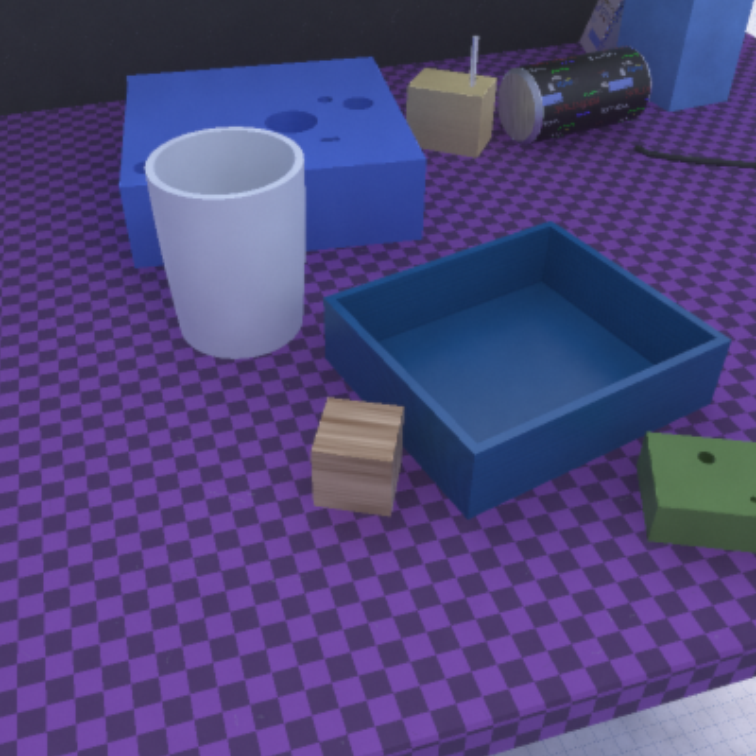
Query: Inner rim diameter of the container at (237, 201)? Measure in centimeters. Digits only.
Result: 8.2
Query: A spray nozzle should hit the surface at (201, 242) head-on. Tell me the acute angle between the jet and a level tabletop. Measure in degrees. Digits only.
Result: 2
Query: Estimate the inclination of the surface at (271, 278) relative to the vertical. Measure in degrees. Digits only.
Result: 3
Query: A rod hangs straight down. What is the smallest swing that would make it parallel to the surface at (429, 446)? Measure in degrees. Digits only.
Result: 0
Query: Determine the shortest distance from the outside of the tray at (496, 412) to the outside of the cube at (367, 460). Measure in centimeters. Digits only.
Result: 0.7
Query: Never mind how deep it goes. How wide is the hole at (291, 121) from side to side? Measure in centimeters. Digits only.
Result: 4.1
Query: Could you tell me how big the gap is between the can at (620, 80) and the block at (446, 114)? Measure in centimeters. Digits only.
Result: 1.0
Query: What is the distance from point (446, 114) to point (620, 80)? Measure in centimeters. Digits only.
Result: 15.5
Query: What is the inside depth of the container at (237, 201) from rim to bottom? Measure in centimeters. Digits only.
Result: 11.2
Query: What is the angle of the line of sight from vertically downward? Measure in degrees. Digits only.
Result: 49
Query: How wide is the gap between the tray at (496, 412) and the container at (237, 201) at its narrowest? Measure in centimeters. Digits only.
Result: 2.6
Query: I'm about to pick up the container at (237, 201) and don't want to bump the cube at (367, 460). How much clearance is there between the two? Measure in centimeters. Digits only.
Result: 9.3
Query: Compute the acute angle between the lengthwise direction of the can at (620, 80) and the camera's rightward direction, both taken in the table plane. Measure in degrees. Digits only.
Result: 26
